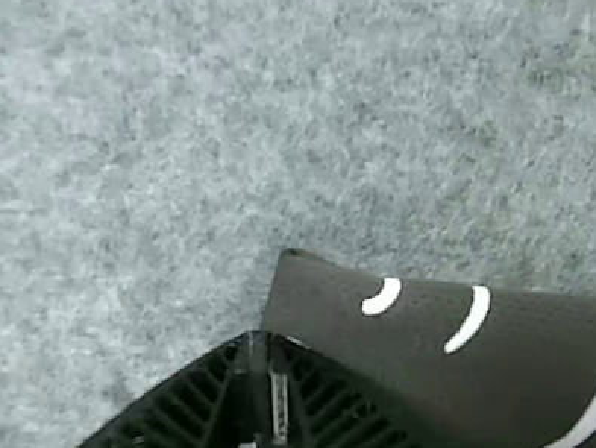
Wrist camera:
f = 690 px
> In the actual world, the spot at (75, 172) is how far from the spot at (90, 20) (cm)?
2.7 centimeters
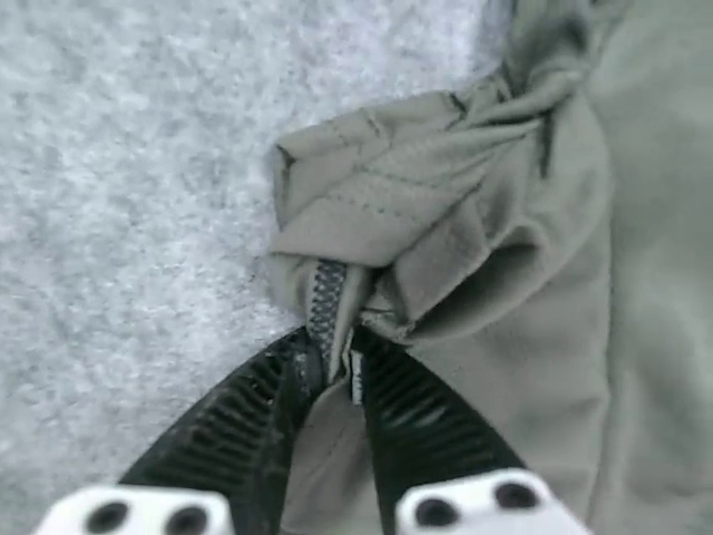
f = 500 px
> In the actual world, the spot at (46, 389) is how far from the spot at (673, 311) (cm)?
15.0 centimeters
